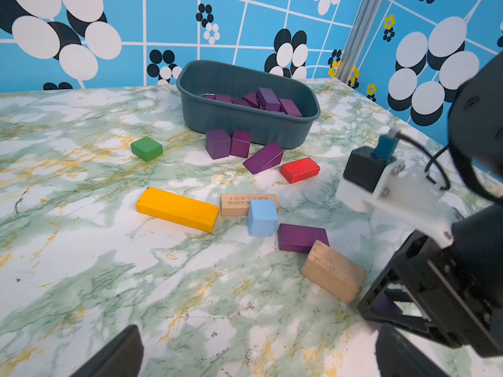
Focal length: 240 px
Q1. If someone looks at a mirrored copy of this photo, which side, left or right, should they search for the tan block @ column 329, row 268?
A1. left

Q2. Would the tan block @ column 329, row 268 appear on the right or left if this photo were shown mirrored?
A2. left

